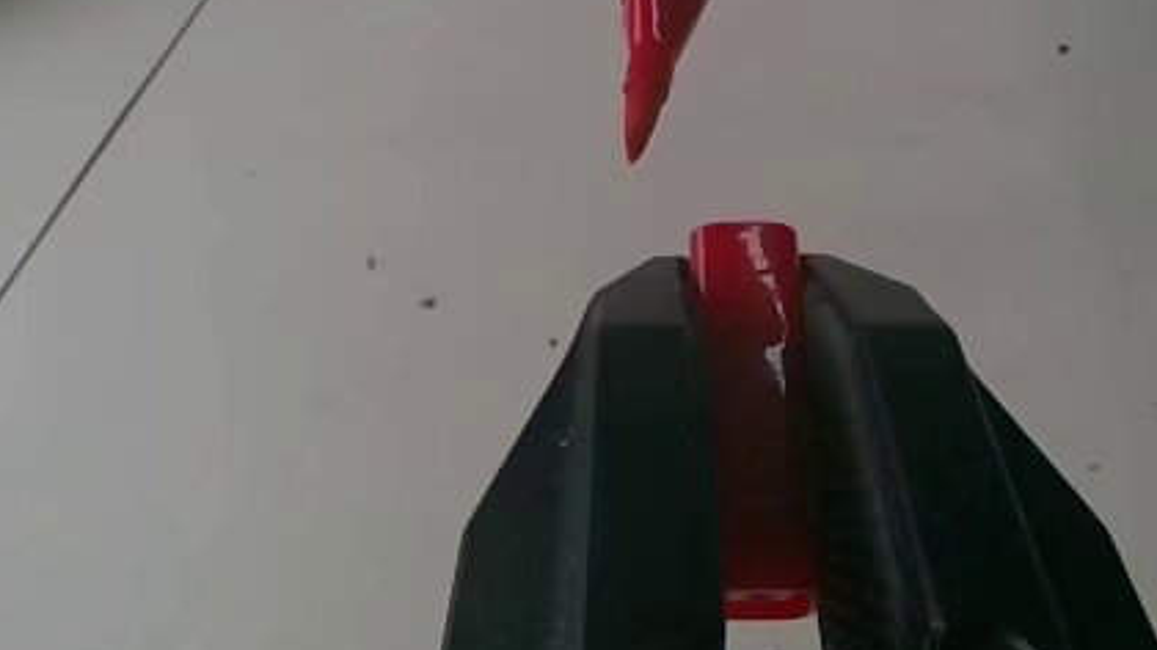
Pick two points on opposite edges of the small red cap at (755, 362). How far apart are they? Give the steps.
True span ≈ 3.3 cm
Edges: (742, 222), (781, 617)
Span in pixels = √((781 − 742)² + (617 − 222)²) = 397 px
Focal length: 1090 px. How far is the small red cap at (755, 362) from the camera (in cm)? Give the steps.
Distance = focal length × true span ÷ span in pixels = 1090 × 3.3 ÷ 397 = 9.1 cm
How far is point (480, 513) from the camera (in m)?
0.069
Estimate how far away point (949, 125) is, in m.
0.191
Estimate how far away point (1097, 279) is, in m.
0.160
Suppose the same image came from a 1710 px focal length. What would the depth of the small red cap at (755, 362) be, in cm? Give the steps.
Distance = focal length × true span ÷ span in pixels = 1710 × 3.3 ÷ 397 = 14.2 cm
